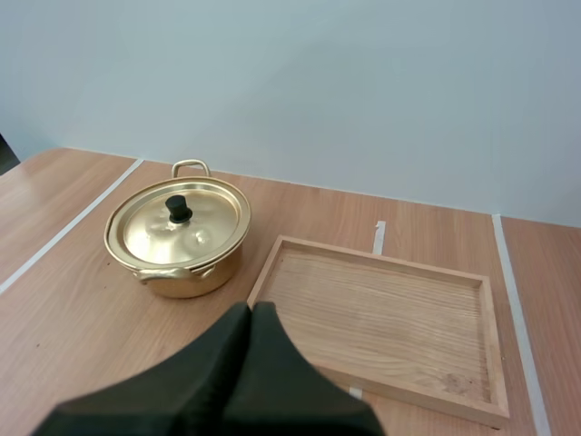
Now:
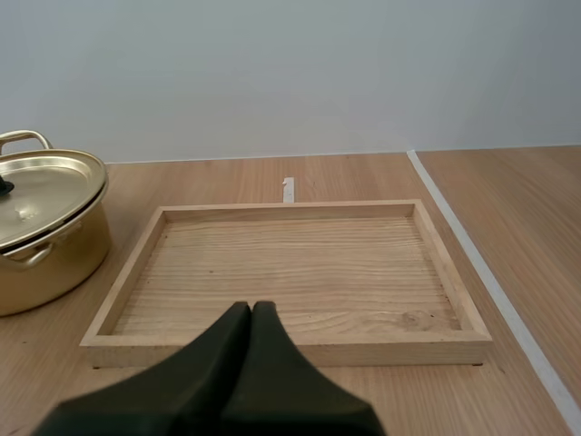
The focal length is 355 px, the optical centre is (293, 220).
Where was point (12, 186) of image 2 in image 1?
[191, 213]
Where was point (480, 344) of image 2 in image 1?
[500, 417]
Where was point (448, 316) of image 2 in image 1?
[483, 386]
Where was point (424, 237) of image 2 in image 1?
[482, 312]
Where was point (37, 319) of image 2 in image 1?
[195, 306]
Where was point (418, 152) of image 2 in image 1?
[502, 217]
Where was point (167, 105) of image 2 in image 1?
[294, 143]
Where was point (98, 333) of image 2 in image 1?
hidden
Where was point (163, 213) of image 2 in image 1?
[282, 241]
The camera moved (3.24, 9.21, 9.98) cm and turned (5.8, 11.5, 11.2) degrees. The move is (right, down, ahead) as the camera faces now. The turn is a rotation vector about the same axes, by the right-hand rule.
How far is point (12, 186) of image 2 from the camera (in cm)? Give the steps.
Same point in image 1: (191, 213)
Lens distortion: small
With the camera's turn undone = (191, 213) rotated by (-5.8, -11.5, -11.2) degrees = (112, 279)
Disparity in x = 112 - 12 = 100 px
Pixels from centre = 112 - 293 = -181 px
Depth = (focal length * move right - pixels from centre * move ahead) / disparity = (355 * 3.24 - (-181) * 9.98) / 100 = (1150.2 - (-1806.38)) / 100 = 2956.58 / 100 = 29.6 cm
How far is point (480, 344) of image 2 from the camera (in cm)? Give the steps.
Same point in image 1: (500, 417)
Lens distortion: small
With the camera's turn undone = (500, 417) rotated by (-5.8, -11.5, -11.2) degrees = (457, 407)
Disparity in y = 407 - 344 = 63 px
Pixels from centre = 407 - 220 = 187 px
Depth = (focal length * move down - pixels from centre * move ahead) / disparity = (355 * 9.21 - 187 * 9.98) / 63 = (3269.55 - 1866.26) / 63 = 1403.29 / 63 = 22.3 cm
